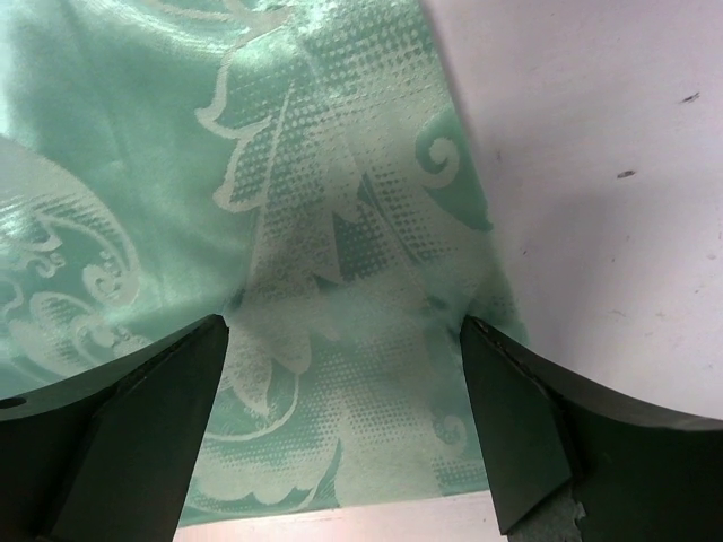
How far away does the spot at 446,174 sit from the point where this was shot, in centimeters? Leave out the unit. 12.7
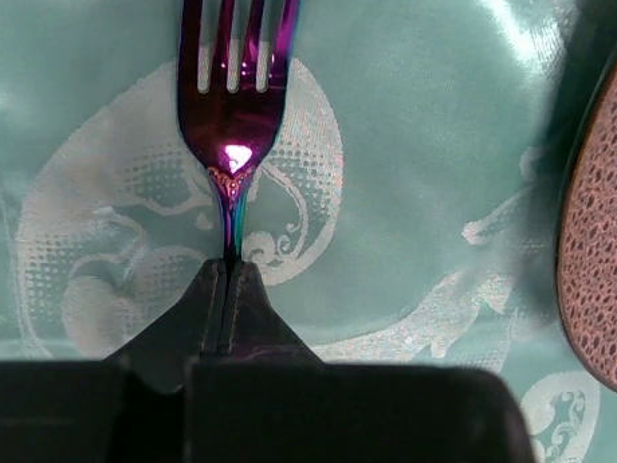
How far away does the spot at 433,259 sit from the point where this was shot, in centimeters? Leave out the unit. 16.8
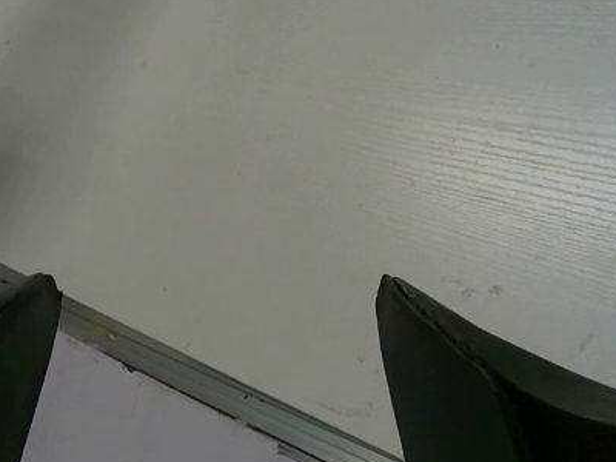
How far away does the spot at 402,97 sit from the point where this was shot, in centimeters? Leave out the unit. 38.7
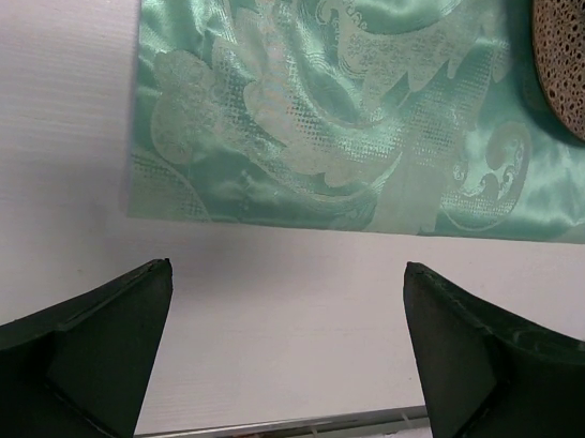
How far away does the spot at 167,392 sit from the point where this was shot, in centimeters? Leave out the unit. 29.0
